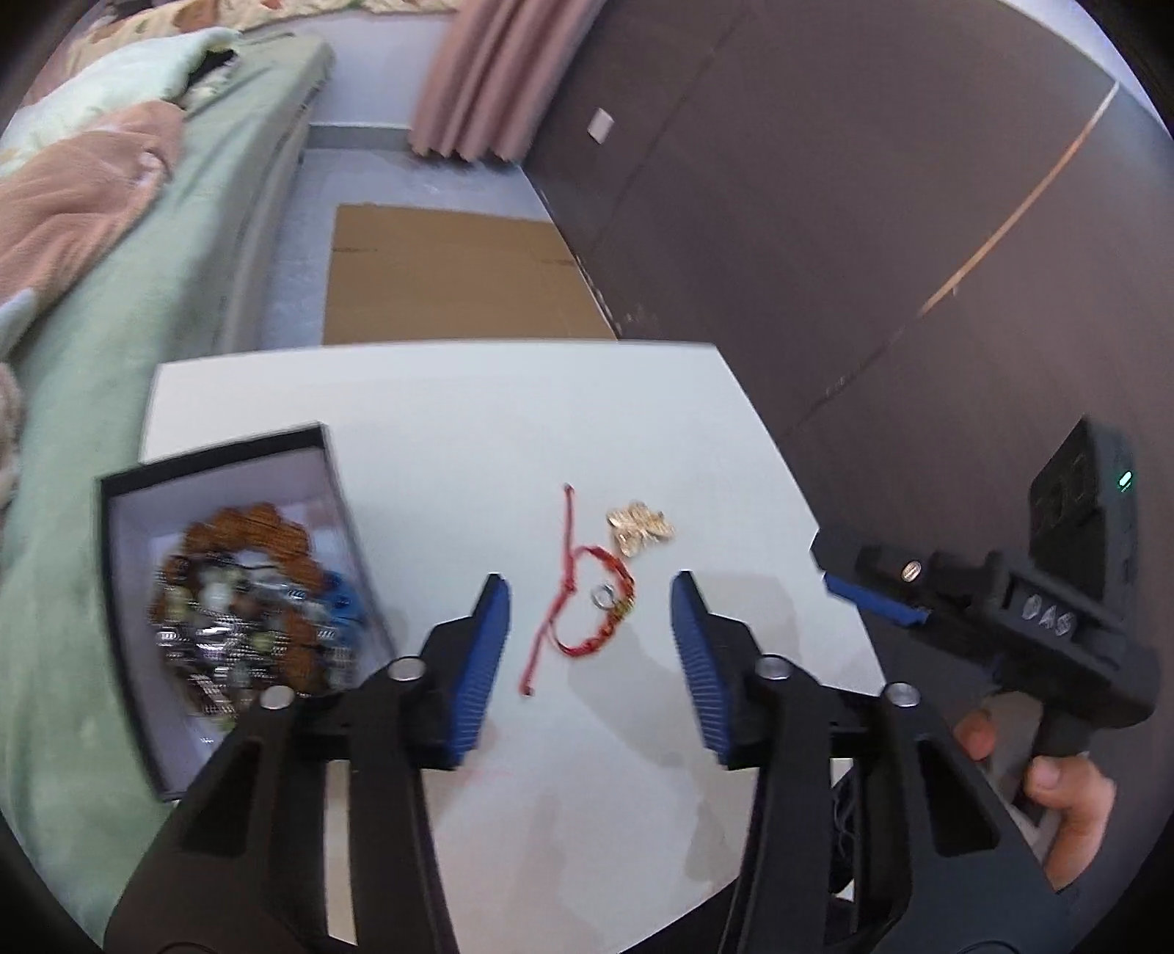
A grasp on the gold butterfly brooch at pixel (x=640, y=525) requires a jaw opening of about 3 centimeters.
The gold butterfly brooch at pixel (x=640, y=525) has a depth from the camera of 26 centimeters.
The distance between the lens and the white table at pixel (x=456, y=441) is 24 centimeters.
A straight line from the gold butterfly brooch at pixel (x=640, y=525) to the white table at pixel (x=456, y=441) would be 12 centimeters long.
